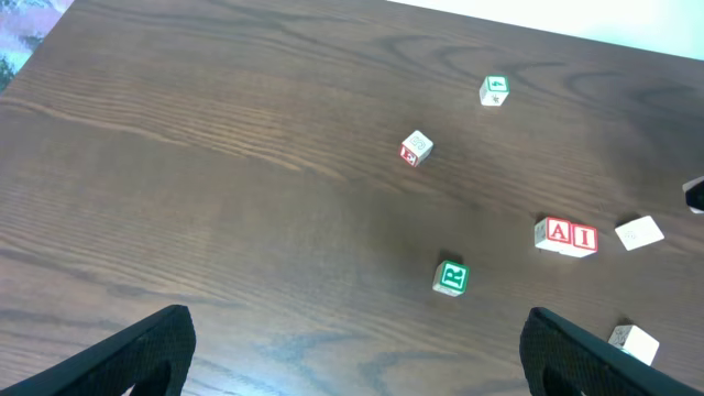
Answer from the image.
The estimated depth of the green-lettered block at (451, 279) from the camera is 39.5 cm.
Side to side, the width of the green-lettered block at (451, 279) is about 3.4 cm.
